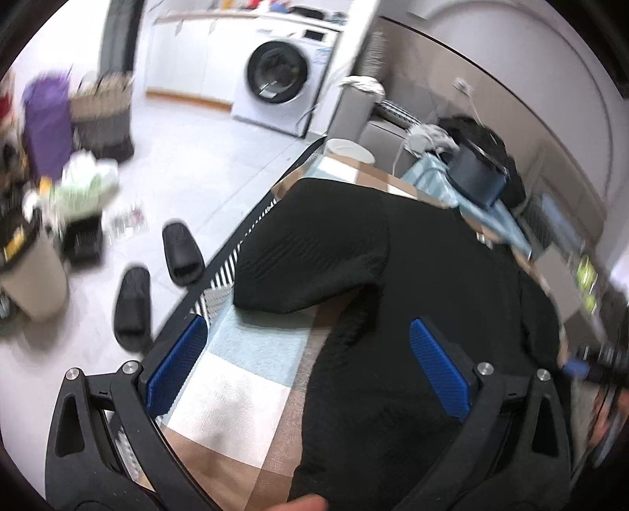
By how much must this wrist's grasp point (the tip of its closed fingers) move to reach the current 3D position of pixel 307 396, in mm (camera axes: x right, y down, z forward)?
(1, 99, 59)

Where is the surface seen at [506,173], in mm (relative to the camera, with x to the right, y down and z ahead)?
(1051, -386, 897)

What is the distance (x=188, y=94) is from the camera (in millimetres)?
1981

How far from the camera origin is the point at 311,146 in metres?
1.898

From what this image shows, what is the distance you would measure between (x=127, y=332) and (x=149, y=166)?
104.5cm

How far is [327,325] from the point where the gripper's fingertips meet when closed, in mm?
132

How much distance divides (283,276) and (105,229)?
101.7 cm

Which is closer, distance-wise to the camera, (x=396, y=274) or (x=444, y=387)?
(x=444, y=387)

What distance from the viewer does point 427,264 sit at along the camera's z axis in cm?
37.9

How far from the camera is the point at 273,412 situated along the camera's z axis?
0.174 metres

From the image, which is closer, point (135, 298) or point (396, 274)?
point (396, 274)

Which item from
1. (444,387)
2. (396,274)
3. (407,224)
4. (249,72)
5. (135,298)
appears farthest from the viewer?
(249,72)

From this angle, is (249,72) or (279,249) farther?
(249,72)

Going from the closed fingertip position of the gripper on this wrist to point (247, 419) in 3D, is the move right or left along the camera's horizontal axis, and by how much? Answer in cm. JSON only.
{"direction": "left", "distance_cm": 4.9}

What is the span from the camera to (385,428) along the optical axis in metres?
0.180

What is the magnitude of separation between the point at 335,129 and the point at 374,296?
5.310ft

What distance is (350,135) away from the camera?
1606 millimetres

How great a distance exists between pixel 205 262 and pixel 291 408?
2.612 feet

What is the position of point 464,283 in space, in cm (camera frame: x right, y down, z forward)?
(29.4, 6.7, 37.9)

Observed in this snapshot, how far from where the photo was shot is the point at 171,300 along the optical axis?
28.58 inches

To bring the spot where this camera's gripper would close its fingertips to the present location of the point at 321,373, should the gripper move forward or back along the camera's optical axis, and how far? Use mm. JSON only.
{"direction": "forward", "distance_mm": 79}

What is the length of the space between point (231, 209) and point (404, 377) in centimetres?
106.9

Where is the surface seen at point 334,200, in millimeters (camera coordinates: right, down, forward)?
(47, -79, 400)

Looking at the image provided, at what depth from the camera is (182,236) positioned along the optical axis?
2.856 ft

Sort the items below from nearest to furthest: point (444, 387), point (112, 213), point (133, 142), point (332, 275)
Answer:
1. point (444, 387)
2. point (332, 275)
3. point (112, 213)
4. point (133, 142)

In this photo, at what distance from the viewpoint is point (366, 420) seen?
18.3 cm

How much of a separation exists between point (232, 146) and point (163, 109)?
3.749 feet
